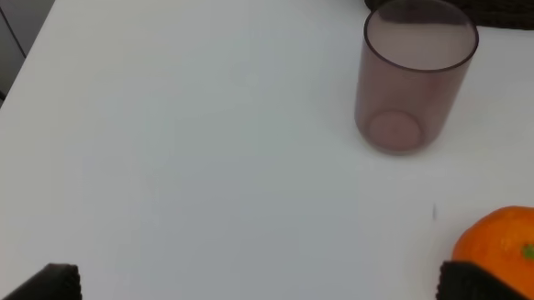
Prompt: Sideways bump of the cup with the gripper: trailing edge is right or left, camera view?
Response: left

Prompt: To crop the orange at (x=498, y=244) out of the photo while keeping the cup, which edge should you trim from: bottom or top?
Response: bottom

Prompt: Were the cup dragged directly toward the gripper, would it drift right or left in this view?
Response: left

